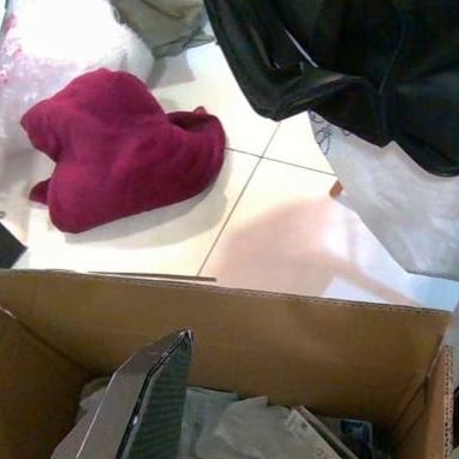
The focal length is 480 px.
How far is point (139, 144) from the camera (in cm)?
88.7
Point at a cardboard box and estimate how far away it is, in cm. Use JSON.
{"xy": [10, 343], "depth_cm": 49.1}
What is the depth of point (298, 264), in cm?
91.7
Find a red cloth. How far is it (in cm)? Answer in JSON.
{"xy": [130, 159], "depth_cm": 88.7}
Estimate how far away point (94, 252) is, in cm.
94.5
